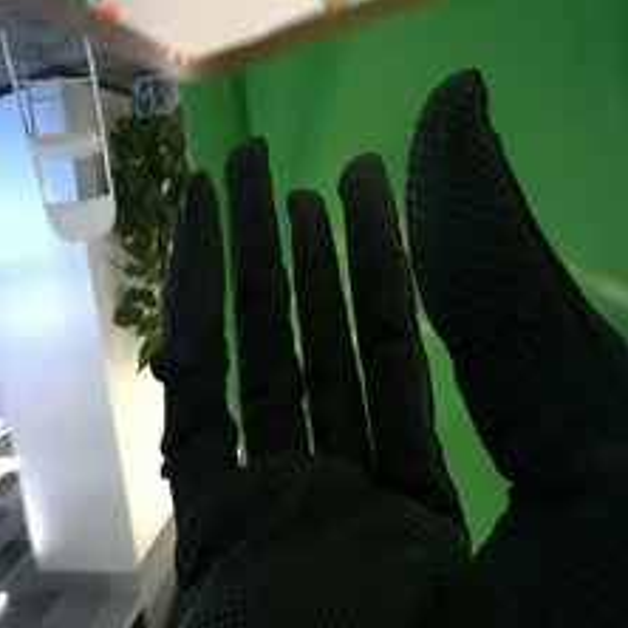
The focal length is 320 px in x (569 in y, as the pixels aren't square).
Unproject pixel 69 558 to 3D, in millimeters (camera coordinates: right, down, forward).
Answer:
(-2143, 1206, 2794)

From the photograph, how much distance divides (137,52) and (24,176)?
114.64 inches

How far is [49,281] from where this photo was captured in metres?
2.437

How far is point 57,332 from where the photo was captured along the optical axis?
2.498 metres

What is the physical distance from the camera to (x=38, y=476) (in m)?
2.696

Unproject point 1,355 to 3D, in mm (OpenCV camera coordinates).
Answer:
(-2488, 184, 2548)

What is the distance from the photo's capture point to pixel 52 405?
2592 mm

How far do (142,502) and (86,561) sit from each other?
1.661 feet

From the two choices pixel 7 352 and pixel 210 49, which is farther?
pixel 7 352

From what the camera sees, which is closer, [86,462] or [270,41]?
[270,41]

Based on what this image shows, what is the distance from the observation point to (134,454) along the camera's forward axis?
285.1 cm

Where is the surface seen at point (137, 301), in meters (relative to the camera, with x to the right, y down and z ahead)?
(-1.613, -0.065, 2.913)

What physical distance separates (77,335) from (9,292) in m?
0.532

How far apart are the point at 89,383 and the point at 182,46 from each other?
9.446ft

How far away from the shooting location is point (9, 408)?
261.9 cm

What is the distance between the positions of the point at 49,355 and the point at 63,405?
0.253 meters

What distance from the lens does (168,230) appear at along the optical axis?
9.468ft

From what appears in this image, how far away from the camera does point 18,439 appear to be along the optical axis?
2.656m

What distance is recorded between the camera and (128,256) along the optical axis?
9.217 feet

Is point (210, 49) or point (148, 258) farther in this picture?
point (148, 258)

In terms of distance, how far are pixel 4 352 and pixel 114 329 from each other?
81.8 cm
